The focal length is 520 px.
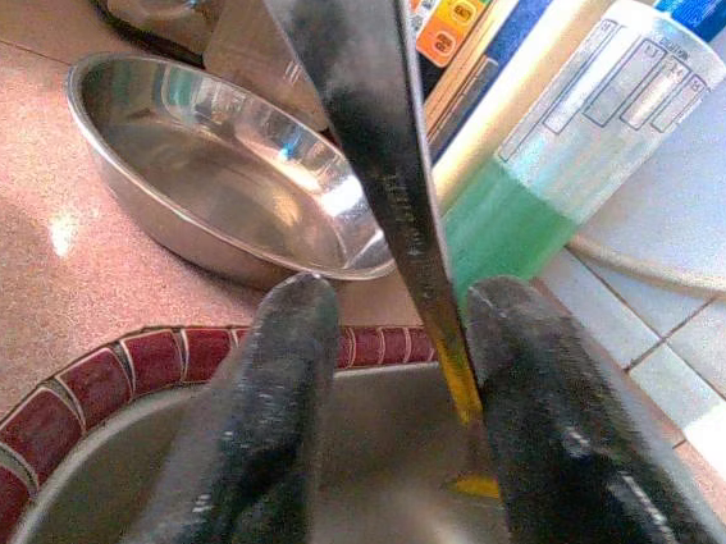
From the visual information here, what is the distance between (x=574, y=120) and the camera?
23.7 centimetres

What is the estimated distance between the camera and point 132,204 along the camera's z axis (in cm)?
18.1

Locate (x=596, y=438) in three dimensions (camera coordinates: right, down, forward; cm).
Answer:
(2.7, 1.9, 5.9)

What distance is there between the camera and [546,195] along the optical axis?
0.250m

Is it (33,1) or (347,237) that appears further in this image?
(33,1)

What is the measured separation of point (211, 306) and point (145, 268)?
0.090 feet

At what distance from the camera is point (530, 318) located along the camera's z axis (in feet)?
0.262

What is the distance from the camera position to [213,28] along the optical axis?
0.338 meters

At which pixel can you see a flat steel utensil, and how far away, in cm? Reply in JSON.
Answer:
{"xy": [380, 151], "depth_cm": 6.5}

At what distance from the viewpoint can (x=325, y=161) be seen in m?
0.285

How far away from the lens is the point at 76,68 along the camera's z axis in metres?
0.198

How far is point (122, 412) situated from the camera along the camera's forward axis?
150mm

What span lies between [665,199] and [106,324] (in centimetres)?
38.5

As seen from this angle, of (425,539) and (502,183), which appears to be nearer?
(502,183)

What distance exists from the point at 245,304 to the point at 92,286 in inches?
2.21

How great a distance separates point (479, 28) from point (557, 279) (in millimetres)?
225

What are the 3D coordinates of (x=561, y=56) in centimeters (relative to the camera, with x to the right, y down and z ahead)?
(10.0, -10.9, 25.7)

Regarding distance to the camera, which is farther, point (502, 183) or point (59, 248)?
point (502, 183)
